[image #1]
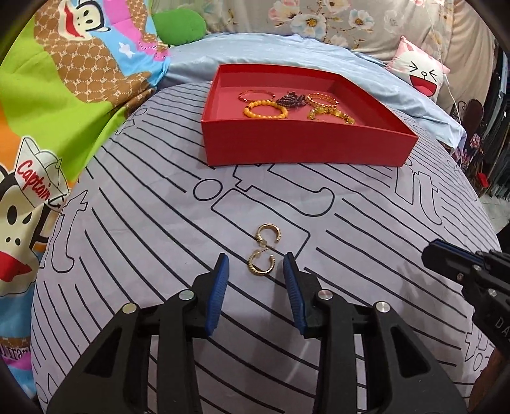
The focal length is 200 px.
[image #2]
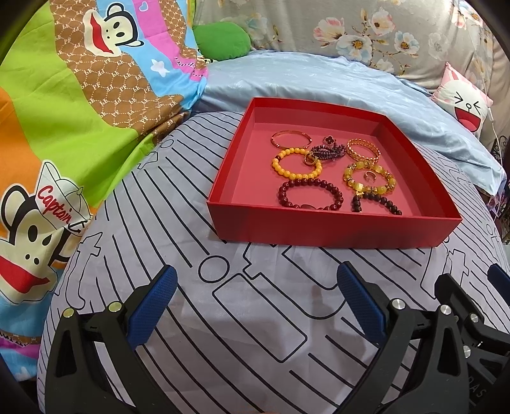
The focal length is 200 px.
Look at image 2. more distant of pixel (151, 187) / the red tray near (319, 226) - Pixel (151, 187)
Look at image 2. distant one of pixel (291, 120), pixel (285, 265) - Pixel (291, 120)
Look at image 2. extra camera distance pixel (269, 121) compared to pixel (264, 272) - 166mm
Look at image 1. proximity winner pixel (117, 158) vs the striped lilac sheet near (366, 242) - The striped lilac sheet near (366, 242)
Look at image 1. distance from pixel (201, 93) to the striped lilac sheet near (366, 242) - 343mm
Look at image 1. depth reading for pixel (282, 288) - 119mm
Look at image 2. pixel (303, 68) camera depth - 591mm
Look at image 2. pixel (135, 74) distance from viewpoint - 290mm
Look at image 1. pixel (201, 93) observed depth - 305mm
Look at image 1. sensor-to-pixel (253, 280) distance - 122mm
